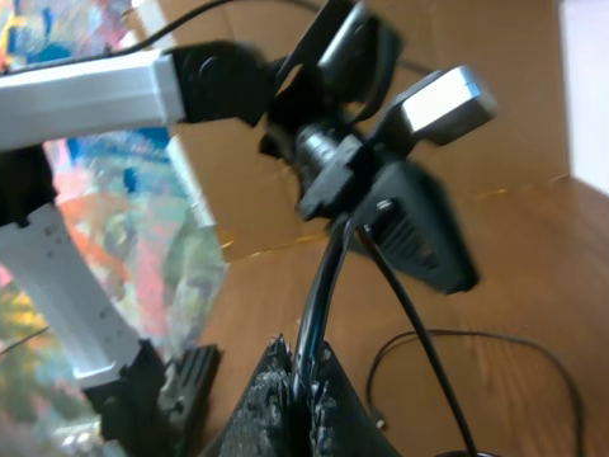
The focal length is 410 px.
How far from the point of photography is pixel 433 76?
24.8 cm

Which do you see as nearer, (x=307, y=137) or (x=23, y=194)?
(x=307, y=137)

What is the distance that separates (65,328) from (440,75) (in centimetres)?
40.2

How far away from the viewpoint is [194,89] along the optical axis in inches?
11.78

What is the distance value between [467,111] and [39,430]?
1.722m

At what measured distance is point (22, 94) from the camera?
0.300 m

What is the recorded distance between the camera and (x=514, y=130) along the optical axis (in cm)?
87.2

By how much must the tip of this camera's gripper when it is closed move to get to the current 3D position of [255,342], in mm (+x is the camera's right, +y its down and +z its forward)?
(-81, 162, 614)

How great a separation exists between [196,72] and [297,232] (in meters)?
0.724

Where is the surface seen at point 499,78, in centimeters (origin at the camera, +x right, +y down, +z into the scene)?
(39.0, -30.2, 83.2)

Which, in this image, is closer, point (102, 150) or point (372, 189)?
point (372, 189)

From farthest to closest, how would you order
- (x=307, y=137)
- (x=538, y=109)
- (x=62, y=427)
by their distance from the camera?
(x=62, y=427) → (x=538, y=109) → (x=307, y=137)

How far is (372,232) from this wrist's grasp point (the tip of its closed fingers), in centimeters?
18.2

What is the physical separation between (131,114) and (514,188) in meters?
0.858

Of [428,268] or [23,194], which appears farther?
[23,194]

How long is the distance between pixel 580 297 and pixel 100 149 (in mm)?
986

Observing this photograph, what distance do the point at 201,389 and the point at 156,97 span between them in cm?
46.2

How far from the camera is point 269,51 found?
2.765 feet

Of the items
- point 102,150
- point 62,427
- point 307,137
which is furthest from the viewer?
point 62,427

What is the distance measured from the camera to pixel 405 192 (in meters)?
0.252

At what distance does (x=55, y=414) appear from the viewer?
1.365 m

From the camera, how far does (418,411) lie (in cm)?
49.0

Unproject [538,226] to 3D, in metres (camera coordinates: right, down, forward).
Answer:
(0.428, -0.004, 0.764)

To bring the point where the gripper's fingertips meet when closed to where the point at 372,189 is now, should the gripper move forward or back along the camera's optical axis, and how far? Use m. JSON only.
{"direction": "forward", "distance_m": 0.165}

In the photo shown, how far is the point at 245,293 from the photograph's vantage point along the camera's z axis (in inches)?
34.41

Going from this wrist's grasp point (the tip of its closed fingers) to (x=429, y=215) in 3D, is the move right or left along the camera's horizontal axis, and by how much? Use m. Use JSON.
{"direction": "right", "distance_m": 0.079}

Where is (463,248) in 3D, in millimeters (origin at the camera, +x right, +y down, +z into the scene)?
(96, 12, 251)
